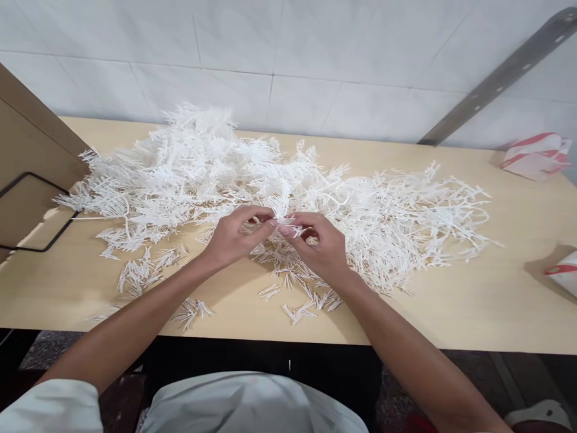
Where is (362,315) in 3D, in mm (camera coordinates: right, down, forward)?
(96, 174, 283)

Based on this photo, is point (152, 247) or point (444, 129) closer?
point (152, 247)

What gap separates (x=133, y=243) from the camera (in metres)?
0.304

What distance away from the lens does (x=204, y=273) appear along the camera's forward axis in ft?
0.801

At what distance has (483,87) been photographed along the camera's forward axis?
20.03 inches

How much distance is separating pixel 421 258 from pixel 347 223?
15.4 centimetres

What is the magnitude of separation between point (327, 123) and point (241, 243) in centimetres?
51.0

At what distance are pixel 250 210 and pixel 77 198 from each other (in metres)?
0.335

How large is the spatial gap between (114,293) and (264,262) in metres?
0.242

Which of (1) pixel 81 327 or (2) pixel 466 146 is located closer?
(1) pixel 81 327

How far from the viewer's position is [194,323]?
272 millimetres

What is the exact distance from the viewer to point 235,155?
1.172ft

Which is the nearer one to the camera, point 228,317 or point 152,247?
point 228,317

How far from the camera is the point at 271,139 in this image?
15.16 inches

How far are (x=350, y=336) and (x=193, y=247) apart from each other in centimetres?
30.7

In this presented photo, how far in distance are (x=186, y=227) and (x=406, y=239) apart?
414 mm

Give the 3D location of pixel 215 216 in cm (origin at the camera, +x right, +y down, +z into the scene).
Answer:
(-12.8, 0.0, 33.8)

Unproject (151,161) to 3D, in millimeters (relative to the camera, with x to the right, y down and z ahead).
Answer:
(-233, -124, 322)

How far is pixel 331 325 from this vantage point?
0.311 metres

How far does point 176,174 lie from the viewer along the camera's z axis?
300mm

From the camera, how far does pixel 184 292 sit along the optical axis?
241 mm
